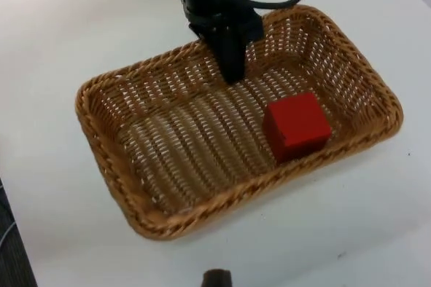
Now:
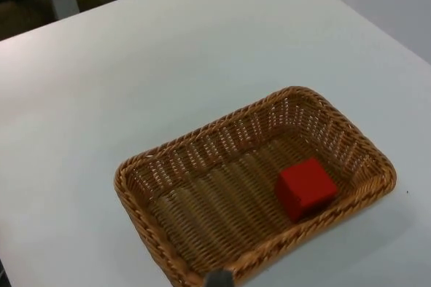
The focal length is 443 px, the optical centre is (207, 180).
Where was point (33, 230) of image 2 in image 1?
[33, 148]
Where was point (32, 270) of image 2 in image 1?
[30, 187]
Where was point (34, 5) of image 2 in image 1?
out of view
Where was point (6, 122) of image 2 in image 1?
[12, 34]
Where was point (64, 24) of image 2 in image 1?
out of view
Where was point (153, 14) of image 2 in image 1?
out of view
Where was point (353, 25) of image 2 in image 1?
out of view
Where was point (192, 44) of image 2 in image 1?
out of view
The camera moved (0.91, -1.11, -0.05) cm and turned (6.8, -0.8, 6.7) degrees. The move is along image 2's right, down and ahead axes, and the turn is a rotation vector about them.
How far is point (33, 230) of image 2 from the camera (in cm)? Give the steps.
Same point in image 1: (33, 148)
Lens distortion: small
Without the rotation = (33, 148) rotated by (-6.8, 0.8, -6.7) degrees = (40, 221)
Shift in y = 221 - 230 = -9 px, too small to triangulate
Depth by eye ≈ 53.6 cm
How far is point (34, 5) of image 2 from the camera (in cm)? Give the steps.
Same point in image 1: out of view, so can't triangulate
Depth by eye ≈ 196.6 cm
